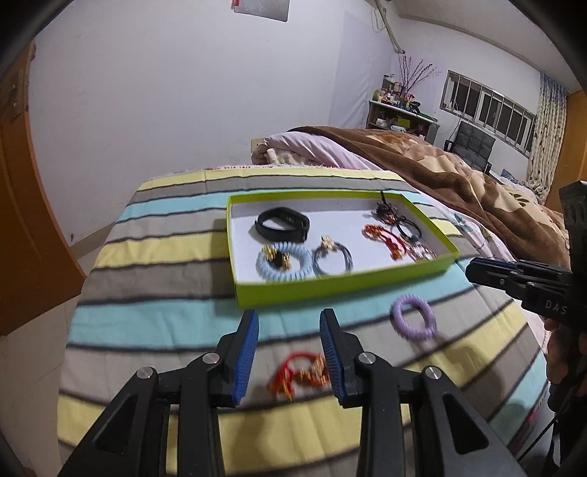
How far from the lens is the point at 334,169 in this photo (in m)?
0.455

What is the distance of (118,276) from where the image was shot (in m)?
0.197

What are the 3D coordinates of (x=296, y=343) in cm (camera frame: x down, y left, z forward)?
(7.2, -0.4, 17.6)

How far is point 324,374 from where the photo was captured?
0.510ft

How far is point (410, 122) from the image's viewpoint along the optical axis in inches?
75.27

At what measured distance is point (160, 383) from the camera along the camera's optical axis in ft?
0.209

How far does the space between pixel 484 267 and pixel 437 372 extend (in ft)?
0.470

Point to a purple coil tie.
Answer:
(415, 316)

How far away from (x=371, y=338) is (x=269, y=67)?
60.78 inches

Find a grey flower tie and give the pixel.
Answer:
(332, 259)

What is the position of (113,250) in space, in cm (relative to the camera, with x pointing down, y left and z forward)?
(-0.7, 22.7, 22.2)

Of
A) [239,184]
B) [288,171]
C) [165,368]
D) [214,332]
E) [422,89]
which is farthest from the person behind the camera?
[422,89]

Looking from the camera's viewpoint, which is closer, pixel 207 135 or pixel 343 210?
pixel 343 210

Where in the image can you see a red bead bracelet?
[385,239]

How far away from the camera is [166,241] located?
9.71 inches

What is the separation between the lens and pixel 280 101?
1280 millimetres

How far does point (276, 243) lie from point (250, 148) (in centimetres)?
134.2

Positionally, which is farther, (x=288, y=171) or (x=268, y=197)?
(x=288, y=171)

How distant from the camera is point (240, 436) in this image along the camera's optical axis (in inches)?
4.56

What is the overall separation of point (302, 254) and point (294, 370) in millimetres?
122

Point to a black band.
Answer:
(283, 222)

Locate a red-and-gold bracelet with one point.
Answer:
(301, 371)

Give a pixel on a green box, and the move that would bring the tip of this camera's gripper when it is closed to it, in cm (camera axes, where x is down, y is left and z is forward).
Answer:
(341, 283), offset (-1.1, -4.6, 7.0)
